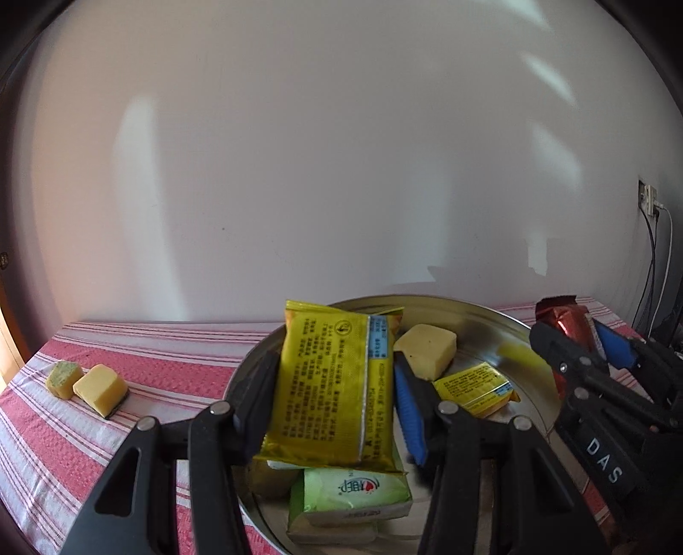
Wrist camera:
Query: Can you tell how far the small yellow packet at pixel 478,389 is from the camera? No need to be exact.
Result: around 18 cm
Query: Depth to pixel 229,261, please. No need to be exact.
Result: around 32 cm
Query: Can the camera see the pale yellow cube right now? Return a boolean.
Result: true
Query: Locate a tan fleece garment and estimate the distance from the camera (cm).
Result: not in view
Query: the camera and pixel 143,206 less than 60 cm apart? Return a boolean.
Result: true
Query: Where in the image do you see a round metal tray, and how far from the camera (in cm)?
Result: 483,316, 23 cm
